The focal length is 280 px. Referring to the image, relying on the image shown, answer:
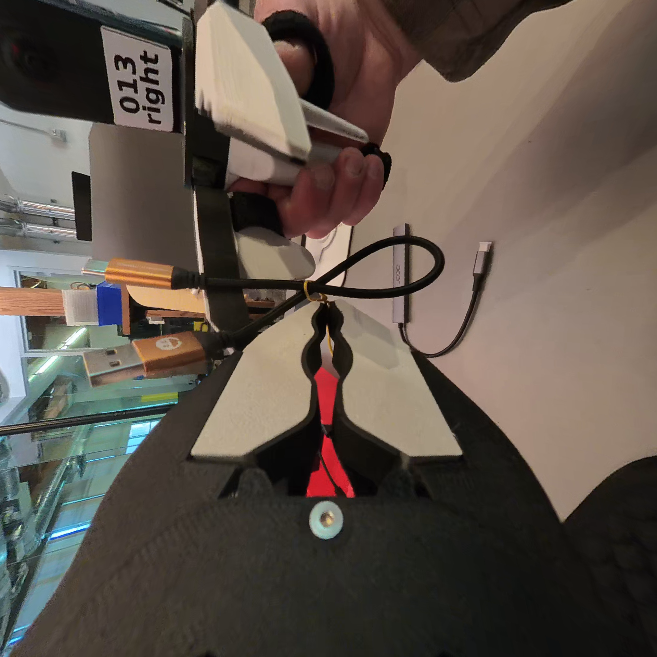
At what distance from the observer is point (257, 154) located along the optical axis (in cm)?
14.1

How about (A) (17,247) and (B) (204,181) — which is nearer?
(B) (204,181)

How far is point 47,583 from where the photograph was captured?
3.962m

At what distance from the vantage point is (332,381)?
458 millimetres

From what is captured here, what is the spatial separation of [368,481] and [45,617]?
0.345m

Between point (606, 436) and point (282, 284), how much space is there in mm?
239

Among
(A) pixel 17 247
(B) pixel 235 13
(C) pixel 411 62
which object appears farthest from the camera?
(A) pixel 17 247

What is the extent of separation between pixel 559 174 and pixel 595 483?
0.226 m

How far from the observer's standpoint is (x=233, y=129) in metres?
0.063

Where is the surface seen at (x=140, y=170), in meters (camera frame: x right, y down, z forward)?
(-0.298, -0.250, 0.438)

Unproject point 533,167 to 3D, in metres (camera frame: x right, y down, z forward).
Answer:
(0.167, -0.131, 0.224)

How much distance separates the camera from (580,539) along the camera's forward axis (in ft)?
0.621

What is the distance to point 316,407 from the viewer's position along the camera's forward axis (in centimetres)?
7.5

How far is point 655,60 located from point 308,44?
0.723 ft

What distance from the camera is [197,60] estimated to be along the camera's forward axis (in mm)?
94

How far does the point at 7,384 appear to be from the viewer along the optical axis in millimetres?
2996

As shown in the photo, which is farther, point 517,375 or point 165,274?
point 517,375

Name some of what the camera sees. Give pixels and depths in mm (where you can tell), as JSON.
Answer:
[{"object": "short black cable", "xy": [391, 284]}, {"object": "pale table", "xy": [533, 213], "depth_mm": 224}, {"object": "grey plug", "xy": [483, 256], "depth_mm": 252}, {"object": "yellow twist tie", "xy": [322, 298]}]
